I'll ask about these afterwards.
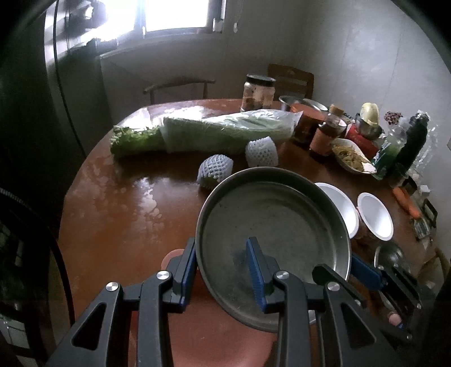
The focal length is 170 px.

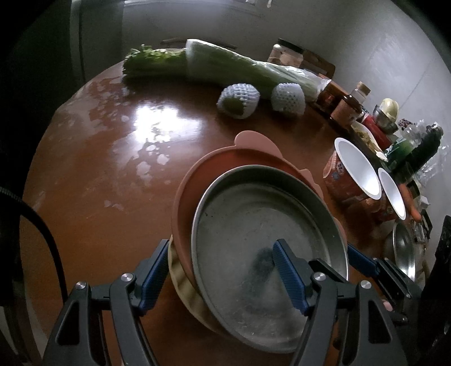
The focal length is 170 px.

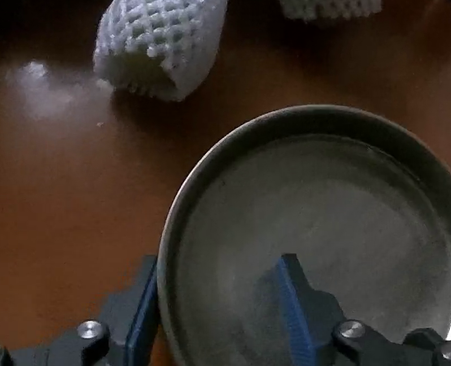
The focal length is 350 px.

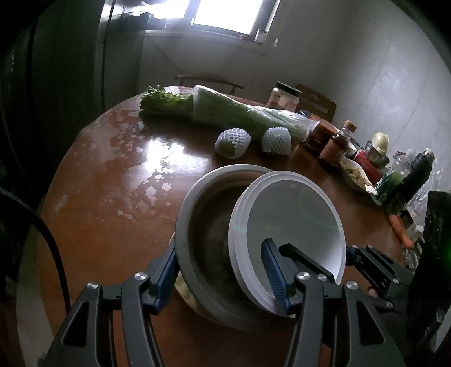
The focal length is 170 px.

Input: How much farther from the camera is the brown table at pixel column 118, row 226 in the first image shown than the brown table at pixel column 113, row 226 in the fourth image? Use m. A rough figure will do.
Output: 0.07
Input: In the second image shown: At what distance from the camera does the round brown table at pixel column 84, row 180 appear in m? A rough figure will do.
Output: 0.14
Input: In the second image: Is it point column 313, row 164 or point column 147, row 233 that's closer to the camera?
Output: point column 147, row 233
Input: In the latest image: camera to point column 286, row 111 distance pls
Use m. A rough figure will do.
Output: 0.39
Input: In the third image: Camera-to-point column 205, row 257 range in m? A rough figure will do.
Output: 0.13
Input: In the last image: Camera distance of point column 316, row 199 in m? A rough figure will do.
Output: 0.14
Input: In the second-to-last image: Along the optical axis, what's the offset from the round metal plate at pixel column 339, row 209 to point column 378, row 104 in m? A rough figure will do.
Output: 0.03
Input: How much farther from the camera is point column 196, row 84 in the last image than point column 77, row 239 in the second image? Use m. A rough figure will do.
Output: 0.94
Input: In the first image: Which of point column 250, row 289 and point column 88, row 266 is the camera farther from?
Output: point column 88, row 266
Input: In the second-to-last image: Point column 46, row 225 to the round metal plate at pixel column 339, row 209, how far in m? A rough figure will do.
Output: 0.13
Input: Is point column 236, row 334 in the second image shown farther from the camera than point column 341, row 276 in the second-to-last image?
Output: No
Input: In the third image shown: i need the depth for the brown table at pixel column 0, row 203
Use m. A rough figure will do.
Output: 0.13
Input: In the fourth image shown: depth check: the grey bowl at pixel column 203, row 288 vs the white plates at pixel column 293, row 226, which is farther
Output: white plates
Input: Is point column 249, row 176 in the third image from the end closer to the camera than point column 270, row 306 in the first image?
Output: No
